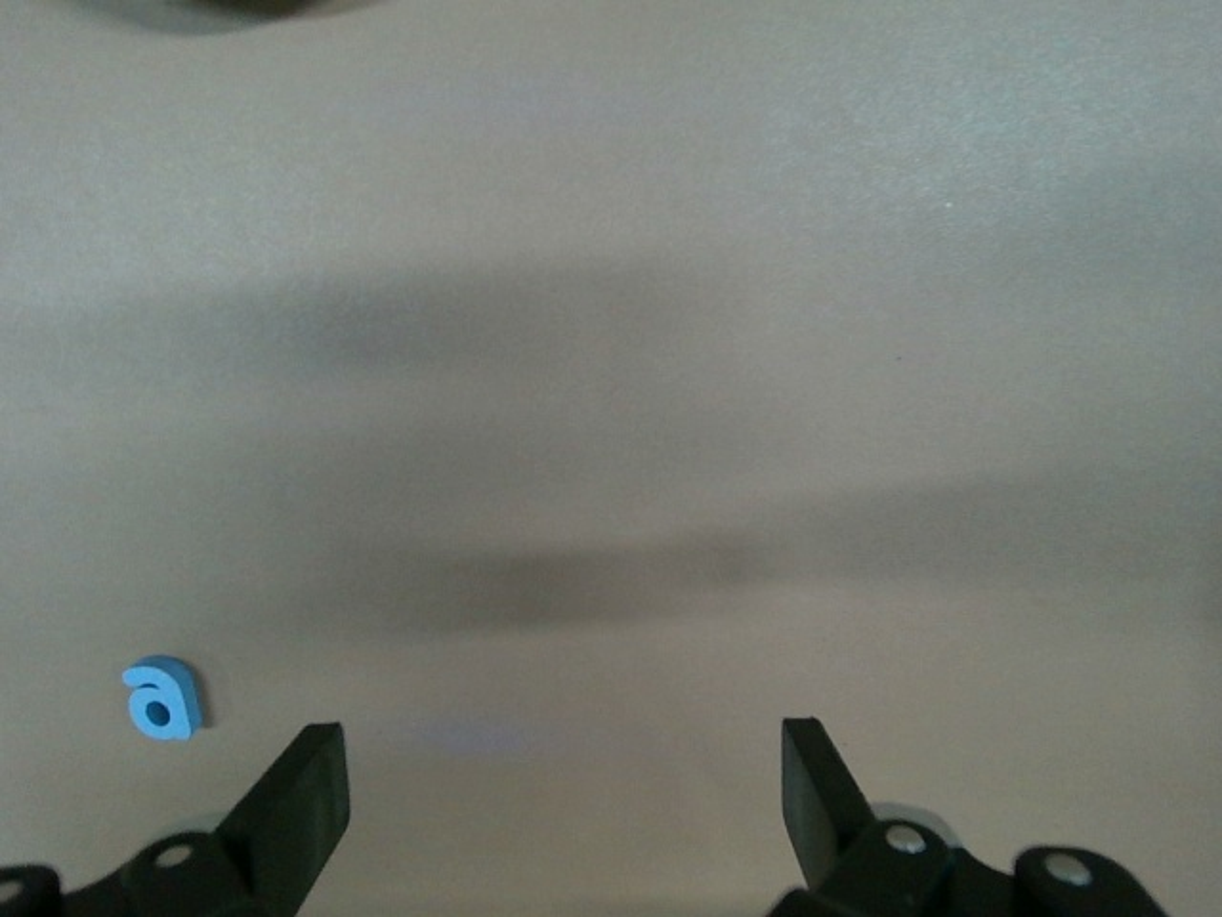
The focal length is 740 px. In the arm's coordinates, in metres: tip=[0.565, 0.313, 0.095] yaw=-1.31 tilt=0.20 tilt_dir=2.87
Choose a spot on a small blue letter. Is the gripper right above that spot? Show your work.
Small blue letter: pixel (163, 705)
Spot straight below the gripper: (611, 550)
Error right in the picture ≈ -0.182 m
Error up in the picture ≈ -0.073 m
Picture right, in the arm's axes = (cos(yaw), sin(yaw)) = (cos(-1.31), sin(-1.31)) = (0.258, -0.966)
Picture up, in the arm's axes = (-sin(yaw), cos(yaw)) = (0.966, 0.258)
Move = error right × picture right + error up × picture up = -0.182 × (0.258, -0.966) + (-0.073) × (0.966, 0.258) = (-0.117, 0.157) m
New position = tip + move = (0.565, 0.313) + (-0.117, 0.157) = (0.448, 0.470) m
Distance to move = √((-0.117)² + 0.157²) = 0.196 m
Lined up (within 0.02 m)? 0.196 ≥ 0.02, so no
